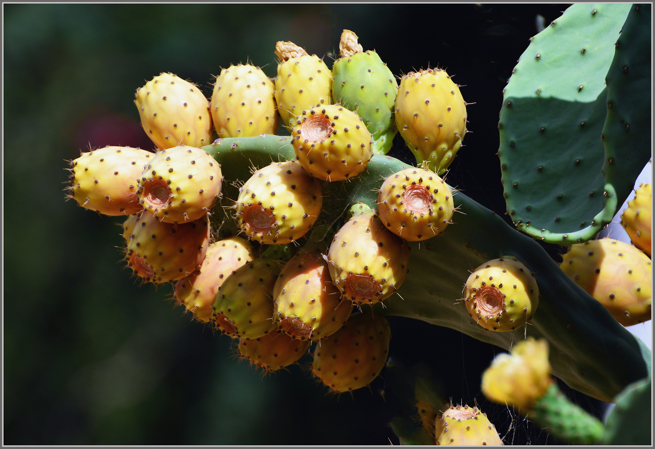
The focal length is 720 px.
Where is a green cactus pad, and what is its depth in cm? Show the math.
Position in the image: (453, 266)
Endpoints: (227, 138), (646, 374)
Span in the image = sqrt((646 - 227)^2 + (374 - 138)^2) = 481 px
Physical span ≈ 32.9 cm
Depth = focal length * physical span / span in the image = 720 * 32.9 / 481 = 49.2 cm
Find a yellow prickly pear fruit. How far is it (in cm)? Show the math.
Position in the image: (431, 117)
Endpoints: (423, 70), (440, 173)
Span in the image = sqrt((440 - 423)^2 + (173 - 70)^2) = 104 px
Physical span ≈ 7.6 cm
Depth = focal length * physical span / span in the image = 720 * 7.6 / 104 = 52.6 cm
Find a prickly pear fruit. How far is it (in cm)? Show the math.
Position in the image: (366, 89)
Endpoints: (342, 32), (389, 148)
Span in the image = sqrt((389 - 342)^2 + (148 - 32)^2) = 125 px
Physical span ≈ 9.5 cm
Depth = focal length * physical span / span in the image = 720 * 9.5 / 125 = 54.7 cm
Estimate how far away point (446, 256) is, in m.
0.513
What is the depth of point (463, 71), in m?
0.658
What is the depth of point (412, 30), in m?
0.691
